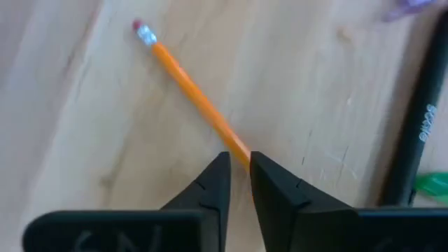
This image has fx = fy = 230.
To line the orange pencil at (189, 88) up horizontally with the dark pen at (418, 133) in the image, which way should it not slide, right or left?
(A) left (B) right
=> (A) left
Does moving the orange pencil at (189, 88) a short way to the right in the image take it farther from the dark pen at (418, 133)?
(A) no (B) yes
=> (A) no
